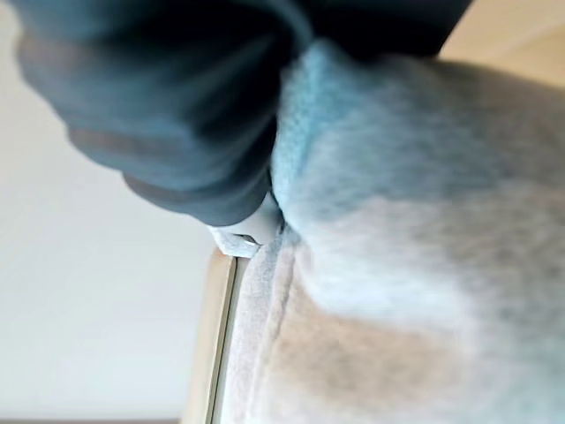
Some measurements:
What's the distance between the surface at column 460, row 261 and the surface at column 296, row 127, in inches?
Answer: Approximately 2.0 in
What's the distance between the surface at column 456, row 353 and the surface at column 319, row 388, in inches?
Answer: Approximately 1.4 in
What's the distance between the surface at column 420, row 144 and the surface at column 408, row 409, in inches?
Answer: Approximately 2.5 in
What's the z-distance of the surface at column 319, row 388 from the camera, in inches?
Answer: Approximately 3.0 in
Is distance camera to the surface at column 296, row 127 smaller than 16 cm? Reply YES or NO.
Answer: YES
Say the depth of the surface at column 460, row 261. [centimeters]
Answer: Approximately 6.6 cm
